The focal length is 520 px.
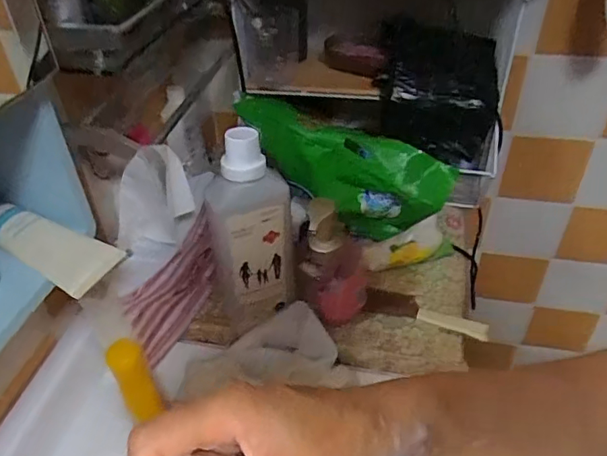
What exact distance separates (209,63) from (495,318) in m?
0.983

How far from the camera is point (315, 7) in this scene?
86.8 cm

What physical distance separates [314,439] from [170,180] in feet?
1.290

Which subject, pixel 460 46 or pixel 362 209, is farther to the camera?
pixel 460 46

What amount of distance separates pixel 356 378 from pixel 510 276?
78.5 cm

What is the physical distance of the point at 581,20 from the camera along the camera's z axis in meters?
0.998

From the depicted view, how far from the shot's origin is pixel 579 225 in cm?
113.7

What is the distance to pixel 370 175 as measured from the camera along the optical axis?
0.626 metres

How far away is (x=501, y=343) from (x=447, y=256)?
0.699 m

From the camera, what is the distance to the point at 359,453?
0.795 feet

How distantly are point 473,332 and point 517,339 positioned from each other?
0.794 m

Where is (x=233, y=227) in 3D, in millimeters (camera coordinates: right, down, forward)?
(-78, 0, 578)

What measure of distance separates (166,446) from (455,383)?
15.9 centimetres

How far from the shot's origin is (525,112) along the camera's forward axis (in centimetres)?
101.3

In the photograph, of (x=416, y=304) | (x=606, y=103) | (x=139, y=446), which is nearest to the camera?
(x=139, y=446)

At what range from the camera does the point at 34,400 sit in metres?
0.585

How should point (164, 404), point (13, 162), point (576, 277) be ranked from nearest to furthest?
point (13, 162), point (164, 404), point (576, 277)

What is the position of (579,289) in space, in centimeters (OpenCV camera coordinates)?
(66.3, 14.8, 126.2)

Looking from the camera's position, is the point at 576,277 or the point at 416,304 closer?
the point at 416,304

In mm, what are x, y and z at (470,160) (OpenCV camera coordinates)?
(273, -110, 856)

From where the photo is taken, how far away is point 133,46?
77.0cm

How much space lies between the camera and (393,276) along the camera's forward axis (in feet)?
2.501

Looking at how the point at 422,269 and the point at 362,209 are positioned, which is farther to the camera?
the point at 422,269
